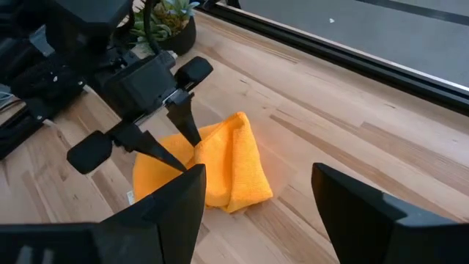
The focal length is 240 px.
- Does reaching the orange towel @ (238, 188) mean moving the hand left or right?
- Left
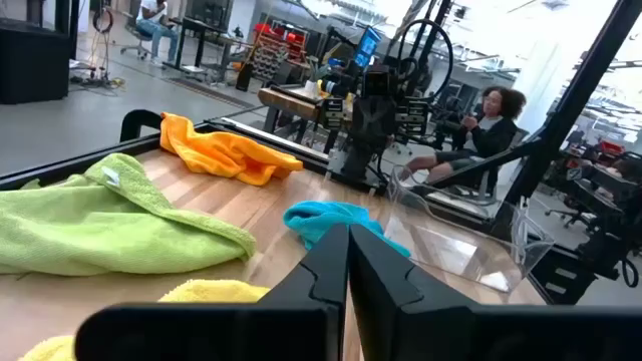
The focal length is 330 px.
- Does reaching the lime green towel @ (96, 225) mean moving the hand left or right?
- Left
